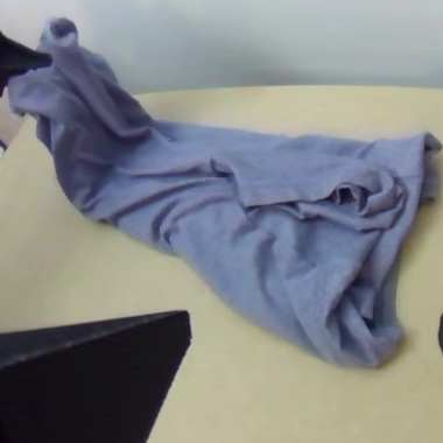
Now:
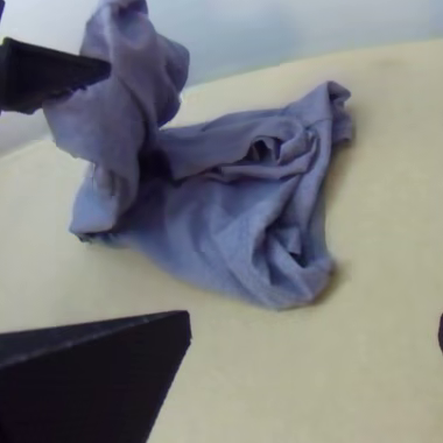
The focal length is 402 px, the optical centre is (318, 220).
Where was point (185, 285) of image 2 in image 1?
[242, 318]
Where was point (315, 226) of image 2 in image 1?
[388, 287]
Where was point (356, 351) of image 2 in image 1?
[407, 422]
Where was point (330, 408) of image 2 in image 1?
out of view
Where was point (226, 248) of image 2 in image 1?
[297, 298]
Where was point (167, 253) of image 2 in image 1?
[226, 280]
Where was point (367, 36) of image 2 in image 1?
out of view
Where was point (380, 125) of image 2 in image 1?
out of view
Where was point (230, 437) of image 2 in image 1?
out of view
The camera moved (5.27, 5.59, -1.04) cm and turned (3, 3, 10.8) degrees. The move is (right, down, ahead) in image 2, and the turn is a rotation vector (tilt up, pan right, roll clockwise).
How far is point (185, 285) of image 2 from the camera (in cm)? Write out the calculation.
Match in image 1: (242, 318)
Lens distortion: too large to triangulate
Depth ≈ 34.0 cm
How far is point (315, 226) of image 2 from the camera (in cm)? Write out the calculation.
Match in image 1: (388, 287)
Lens distortion: small
With the camera's turn undone = (388, 287) rotated by (-3, -3, -10.8) degrees = (380, 296)
Shift in y = 296 - 226 = 70 px
Pixels from centre = 296 - 220 = 76 px
Depth = (focal length * move down - pixels from centre * move ahead) / shift = (402 * 5.59 - 76 * (-1.04)) / 70 = (2247.18 - (-79.04)) / 70 = 2326.22 / 70 = 33.2 cm
